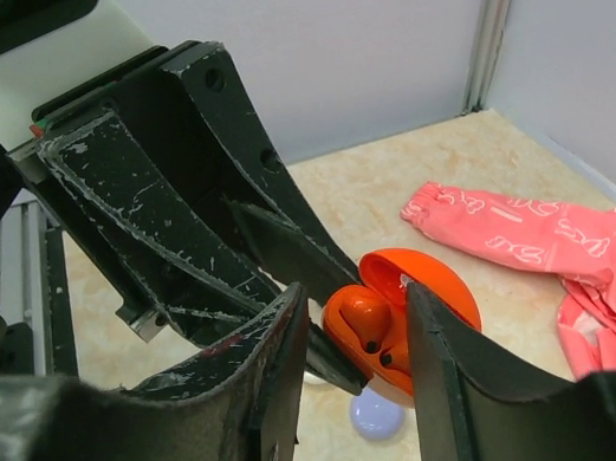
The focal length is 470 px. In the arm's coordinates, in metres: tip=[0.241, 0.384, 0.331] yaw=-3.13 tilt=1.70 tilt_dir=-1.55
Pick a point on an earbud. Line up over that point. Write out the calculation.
Earbud: pixel (365, 313)
Where the gripper would land: (360, 298)
Error right in the image ~ 0.002 m
Error up in the image ~ -0.005 m
Image right, in the arm's axes = (cos(yaw), sin(yaw)) = (cos(-3.13), sin(-3.13)) = (-1.000, -0.012)
Image up, in the arm's axes = (-sin(yaw), cos(yaw)) = (0.012, -1.000)
Move = error right * image right + error up * image up = 0.002 * (-1.000, -0.012) + (-0.005) * (0.012, -1.000) = (-0.002, 0.005) m
Target = tip + move = (0.241, 0.384) + (-0.002, 0.005) = (0.239, 0.389) m
Distance to move = sqrt((-0.002)**2 + 0.005**2) = 0.005 m
Lined up before moving (within 0.02 m)? 0.005 < 0.02, so yes
